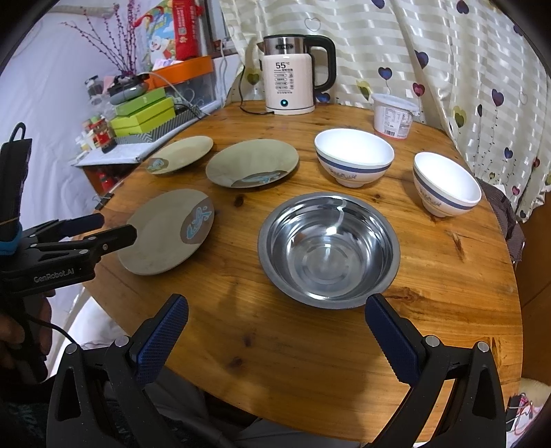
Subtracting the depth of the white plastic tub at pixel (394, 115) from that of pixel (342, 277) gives -156 millimetres.
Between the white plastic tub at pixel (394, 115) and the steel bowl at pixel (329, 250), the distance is 366 millimetres.
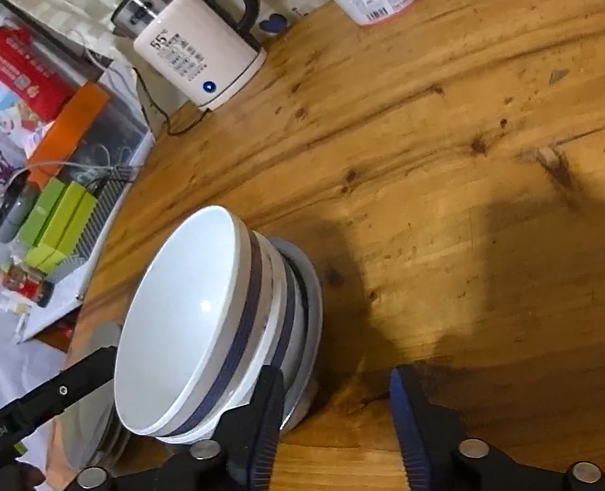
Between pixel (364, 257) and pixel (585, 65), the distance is 191 millimetres.
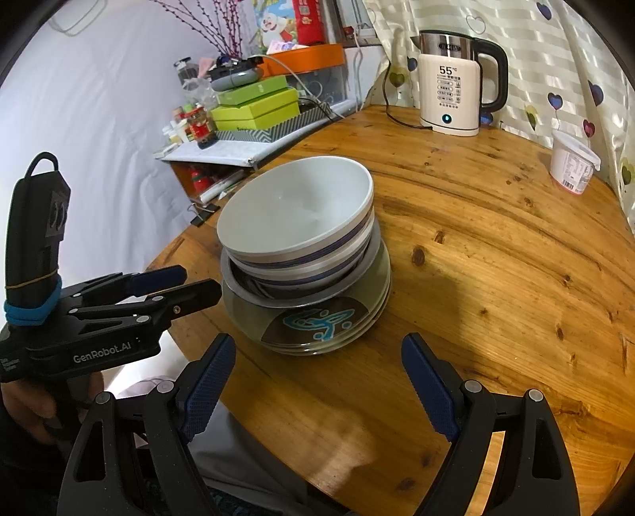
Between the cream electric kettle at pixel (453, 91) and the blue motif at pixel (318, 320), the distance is 495 millimetres.
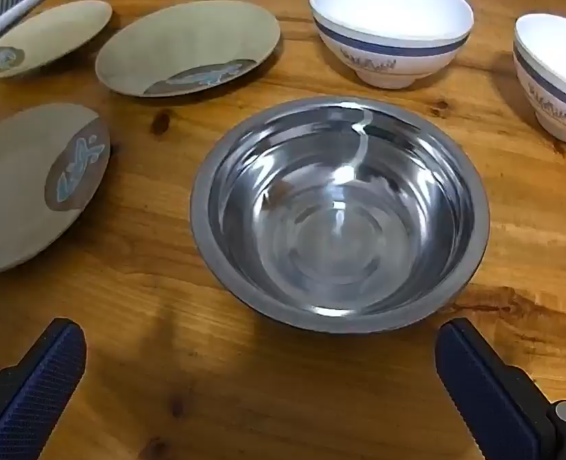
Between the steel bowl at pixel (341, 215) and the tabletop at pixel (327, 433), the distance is 107 millimetres.
